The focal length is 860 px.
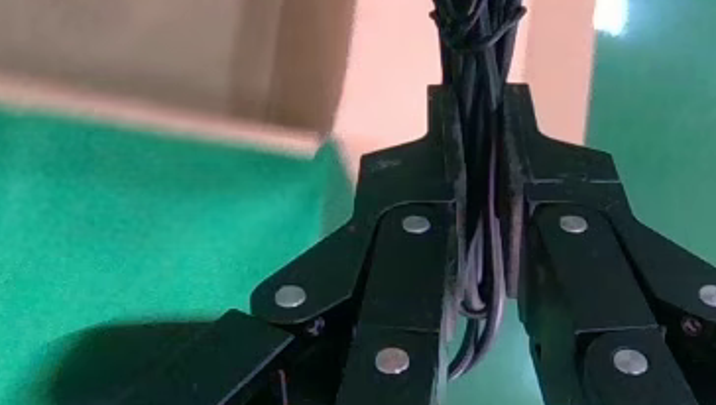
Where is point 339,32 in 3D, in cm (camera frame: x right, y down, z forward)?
(-0.8, -7.6, 38.0)

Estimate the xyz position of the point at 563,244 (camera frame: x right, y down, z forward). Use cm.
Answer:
(2.6, 0.5, 10.9)

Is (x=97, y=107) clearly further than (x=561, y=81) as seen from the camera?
No

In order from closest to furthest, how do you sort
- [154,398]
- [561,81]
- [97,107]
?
[154,398] < [97,107] < [561,81]

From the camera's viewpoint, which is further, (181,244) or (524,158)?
(181,244)

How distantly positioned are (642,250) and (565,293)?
0.61 inches

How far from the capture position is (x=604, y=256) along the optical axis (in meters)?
0.11

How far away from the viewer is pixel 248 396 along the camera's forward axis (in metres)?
0.09

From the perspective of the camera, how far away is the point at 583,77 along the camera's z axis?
0.50 m

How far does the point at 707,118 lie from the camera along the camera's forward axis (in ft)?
1.88

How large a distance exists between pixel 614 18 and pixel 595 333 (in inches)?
18.44

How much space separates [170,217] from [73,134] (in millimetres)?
53

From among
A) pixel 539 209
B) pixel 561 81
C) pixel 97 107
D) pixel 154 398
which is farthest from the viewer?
pixel 561 81

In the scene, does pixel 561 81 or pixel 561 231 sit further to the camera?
pixel 561 81

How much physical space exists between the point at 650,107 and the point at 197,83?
306 mm

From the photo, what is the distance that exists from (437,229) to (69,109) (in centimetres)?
27.2

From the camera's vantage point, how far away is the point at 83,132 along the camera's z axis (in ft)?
1.18

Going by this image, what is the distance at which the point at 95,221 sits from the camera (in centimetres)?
36.4

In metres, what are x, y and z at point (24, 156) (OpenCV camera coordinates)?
(-0.131, -0.019, 0.350)

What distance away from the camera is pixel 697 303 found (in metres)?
0.10

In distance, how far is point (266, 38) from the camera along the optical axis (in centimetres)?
39.7

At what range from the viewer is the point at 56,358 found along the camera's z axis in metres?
0.36

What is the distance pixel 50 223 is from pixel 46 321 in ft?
0.13
